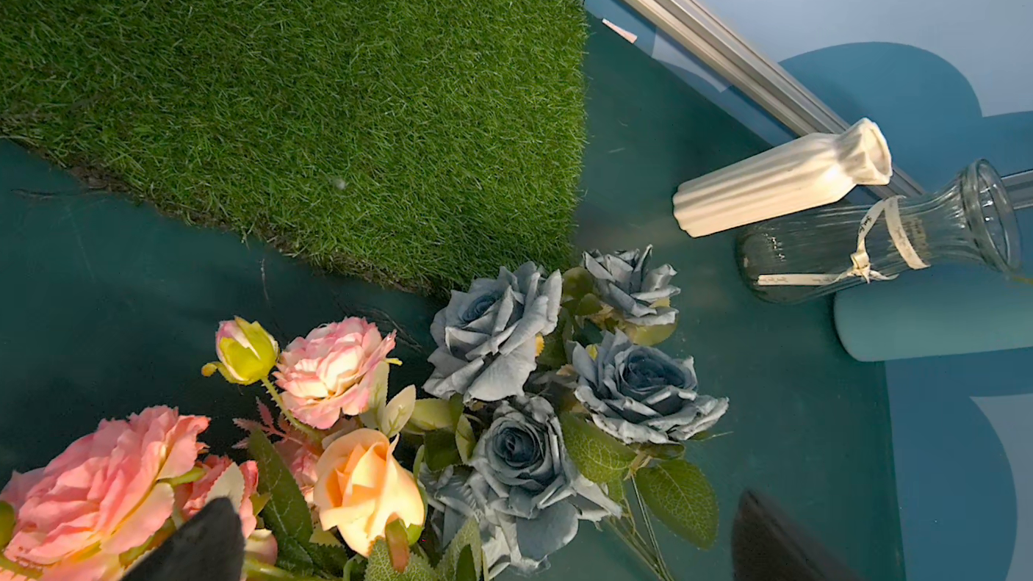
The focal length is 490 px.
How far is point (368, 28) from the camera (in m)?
0.360
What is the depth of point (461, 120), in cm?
38.8
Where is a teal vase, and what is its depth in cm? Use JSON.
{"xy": [944, 311], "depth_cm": 55.6}
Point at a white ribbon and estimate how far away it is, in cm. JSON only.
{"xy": [885, 210], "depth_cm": 46.0}
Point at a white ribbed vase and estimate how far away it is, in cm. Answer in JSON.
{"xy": [801, 176], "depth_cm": 41.7}
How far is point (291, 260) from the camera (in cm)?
31.0
